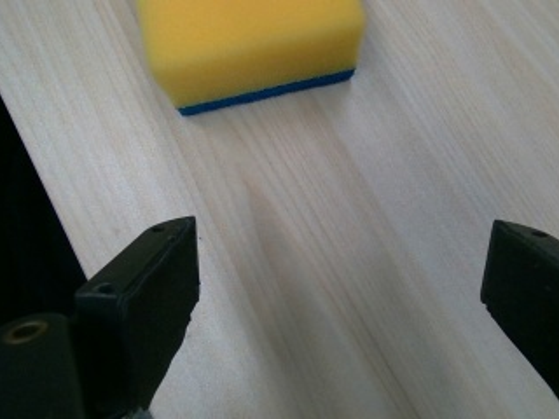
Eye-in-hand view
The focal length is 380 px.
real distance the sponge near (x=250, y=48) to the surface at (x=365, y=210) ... 69 mm
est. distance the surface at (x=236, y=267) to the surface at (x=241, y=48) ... 75 mm
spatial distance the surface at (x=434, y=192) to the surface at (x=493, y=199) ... 23 mm
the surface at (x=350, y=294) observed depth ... 137 mm
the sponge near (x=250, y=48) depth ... 117 mm
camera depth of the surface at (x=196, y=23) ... 117 mm
